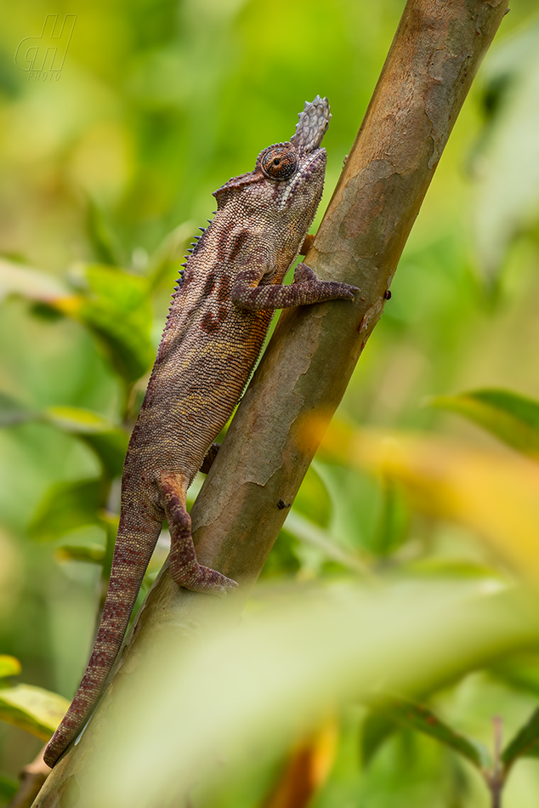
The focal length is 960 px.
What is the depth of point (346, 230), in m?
0.245
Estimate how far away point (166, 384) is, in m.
0.308
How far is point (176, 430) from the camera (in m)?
0.305
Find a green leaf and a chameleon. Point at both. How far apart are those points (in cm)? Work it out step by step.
Green leaf: pixel (435, 730), depth ~ 27.7 cm
Chameleon: pixel (207, 376), depth ~ 30.7 cm
Difference in the image plane ~ 12.4 cm
Depth difference = 30.7 - 27.7 = 3.0 cm
Distance = sqrt(difference in the image plane**2 + depth difference**2) = sqrt(12.4**2 + 3.0**2) = 12.8 cm
